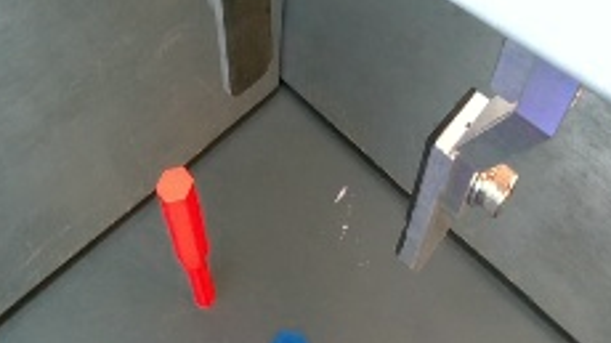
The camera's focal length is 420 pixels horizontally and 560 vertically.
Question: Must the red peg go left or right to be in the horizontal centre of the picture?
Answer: right

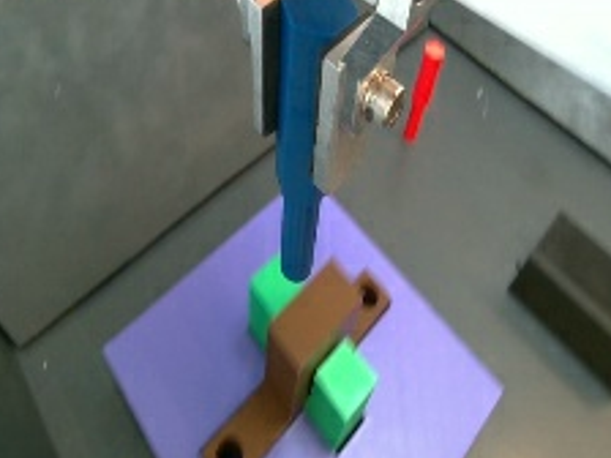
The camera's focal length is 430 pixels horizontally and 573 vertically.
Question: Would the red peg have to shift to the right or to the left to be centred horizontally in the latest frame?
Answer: left

